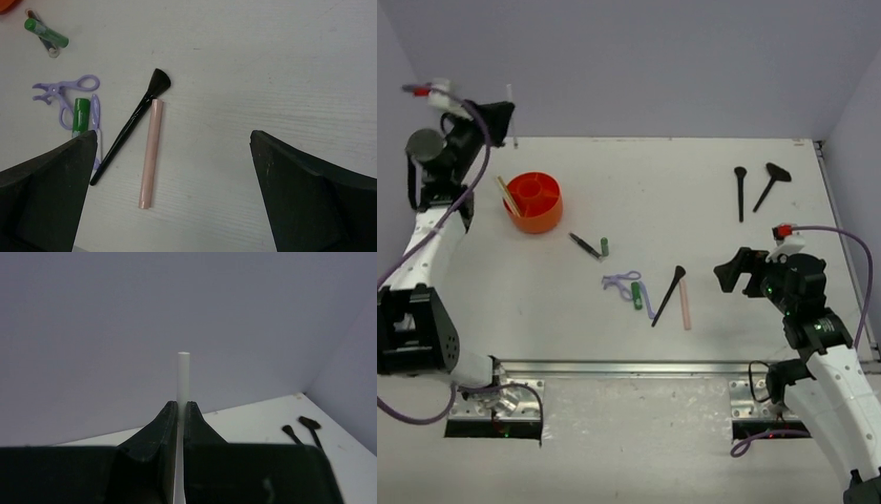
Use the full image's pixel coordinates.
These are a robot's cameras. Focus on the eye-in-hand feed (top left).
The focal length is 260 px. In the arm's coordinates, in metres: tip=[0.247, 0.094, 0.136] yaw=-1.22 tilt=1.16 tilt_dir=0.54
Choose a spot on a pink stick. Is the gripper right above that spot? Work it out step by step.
Pink stick: at (150, 155)
Where the gripper would land: (227, 152)
Error right in the image ≈ -0.090 m
Error up in the image ≈ -0.001 m
Image right, in the arm's axes = (cos(yaw), sin(yaw)) = (cos(-1.22), sin(-1.22)) = (0.344, -0.939)
Image up, in the arm's axes = (-sin(yaw), cos(yaw)) = (0.939, 0.344)
Move = error right × image right + error up × image up = -0.090 × (0.344, -0.939) + (-0.001) × (0.939, 0.344) = (-0.032, 0.084) m
New position = tip + move = (0.247, 0.094) + (-0.032, 0.084) = (0.215, 0.178) m
Length of the move = √((-0.032)² + 0.084²) = 0.090 m
Lined up (within 0.02 m)? 0.090 ≥ 0.02, so no
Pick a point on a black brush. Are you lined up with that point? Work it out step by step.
Black brush: at (131, 125)
Where the gripper would land: (227, 152)
Error right in the image ≈ -0.117 m
Error up in the image ≈ 0.038 m
Image right, in the arm's axes = (cos(yaw), sin(yaw)) = (cos(-1.22), sin(-1.22)) = (0.344, -0.939)
Image up, in the arm's axes = (-sin(yaw), cos(yaw)) = (0.939, 0.344)
Move = error right × image right + error up × image up = -0.117 × (0.344, -0.939) + 0.038 × (0.939, 0.344) = (-0.005, 0.123) m
New position = tip + move = (0.247, 0.094) + (-0.005, 0.123) = (0.242, 0.217) m
Length of the move = √((-0.005)² + 0.123²) = 0.123 m
Lined up (within 0.02 m)? 0.123 ≥ 0.02, so no
